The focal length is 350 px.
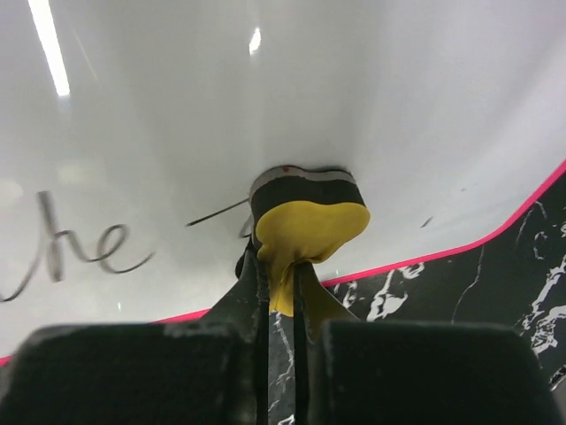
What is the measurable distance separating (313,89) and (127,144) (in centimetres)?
6.4

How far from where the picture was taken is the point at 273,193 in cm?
12.4

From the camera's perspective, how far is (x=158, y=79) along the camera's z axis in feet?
0.328

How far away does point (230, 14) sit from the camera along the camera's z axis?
3.65 inches

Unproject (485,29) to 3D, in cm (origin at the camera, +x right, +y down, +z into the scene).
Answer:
(6.8, -6.4, 11.7)

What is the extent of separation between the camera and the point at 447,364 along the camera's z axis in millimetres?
32

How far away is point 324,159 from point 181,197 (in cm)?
5.8

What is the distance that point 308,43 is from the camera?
104 millimetres

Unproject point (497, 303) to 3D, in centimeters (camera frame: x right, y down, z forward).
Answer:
(15.4, 6.3, 25.0)

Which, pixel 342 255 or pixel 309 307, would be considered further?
pixel 342 255

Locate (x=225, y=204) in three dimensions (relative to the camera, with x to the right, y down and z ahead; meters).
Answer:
(-0.025, -0.005, 0.142)

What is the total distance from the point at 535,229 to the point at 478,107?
13.3 cm

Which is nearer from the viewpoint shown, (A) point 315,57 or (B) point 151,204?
(A) point 315,57

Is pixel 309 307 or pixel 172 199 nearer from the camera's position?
pixel 309 307

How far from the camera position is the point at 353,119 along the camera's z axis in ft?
0.424

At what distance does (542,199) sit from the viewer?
0.218m

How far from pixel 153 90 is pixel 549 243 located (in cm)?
26.1

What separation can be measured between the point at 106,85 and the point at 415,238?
175 mm

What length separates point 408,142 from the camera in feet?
0.480

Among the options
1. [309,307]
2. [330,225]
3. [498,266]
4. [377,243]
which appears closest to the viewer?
[309,307]

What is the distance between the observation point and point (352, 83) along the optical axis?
118mm

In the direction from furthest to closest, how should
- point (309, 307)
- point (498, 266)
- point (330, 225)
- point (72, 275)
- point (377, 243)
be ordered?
point (498, 266) > point (377, 243) > point (72, 275) > point (330, 225) > point (309, 307)

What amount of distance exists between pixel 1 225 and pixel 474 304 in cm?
27.6
